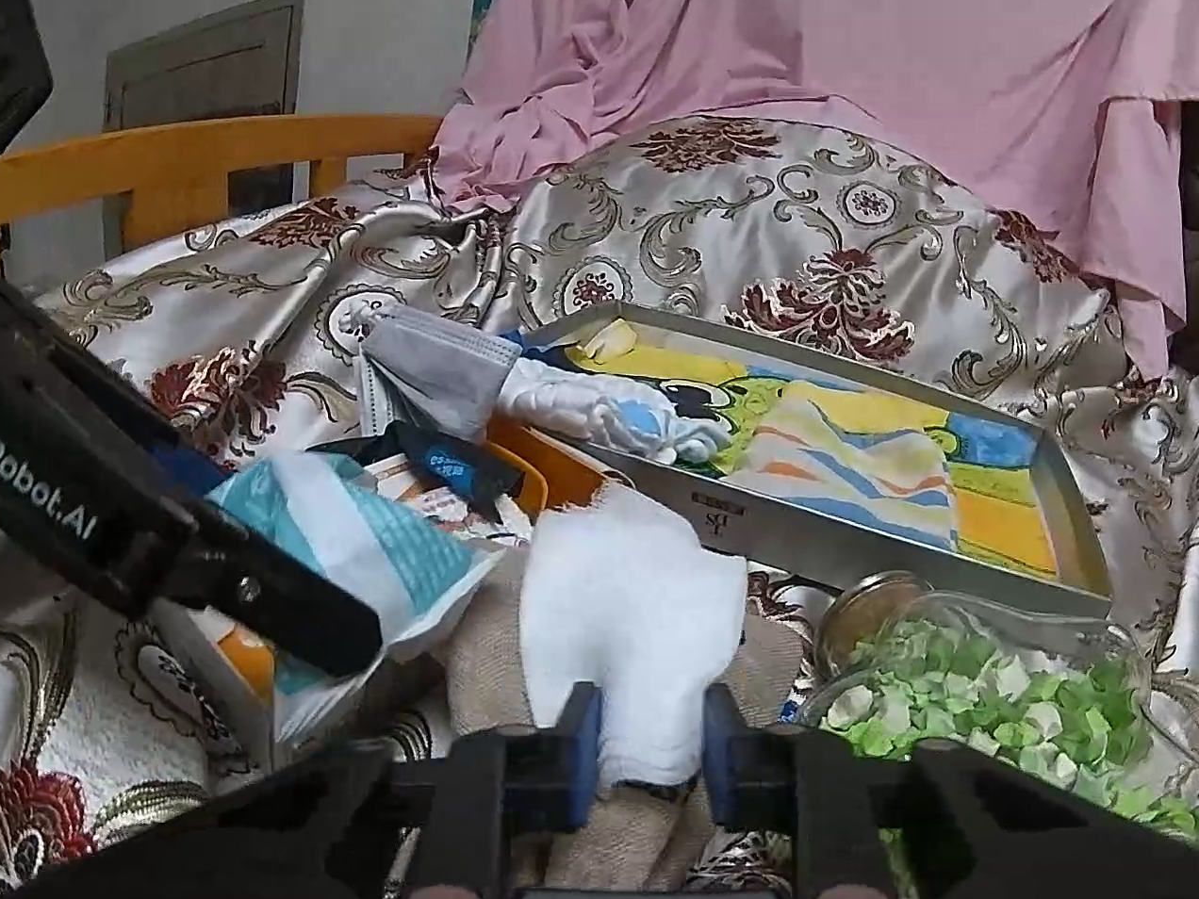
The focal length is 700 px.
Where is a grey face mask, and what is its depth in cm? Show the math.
Position in the image: (450, 367)
Opposite edges: (415, 407), (453, 321)
Size in the image = sqrt((453 - 415)**2 + (407 - 321)**2) = 94 px
Physical size ~ 4.0 cm
Distance = focal length * physical size / size in the image = 700 * 4.0 / 94 = 29.8 cm
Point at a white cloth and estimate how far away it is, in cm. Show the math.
Position in the image: (628, 606)
Opposite edges: (519, 615), (731, 659)
Size in the image = sqrt((731 - 519)**2 + (659 - 615)**2) = 217 px
Physical size ~ 4.8 cm
Distance = focal length * physical size / size in the image = 700 * 4.8 / 217 = 15.5 cm
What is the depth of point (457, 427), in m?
0.275
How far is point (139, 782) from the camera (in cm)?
12.8
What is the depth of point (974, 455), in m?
0.443
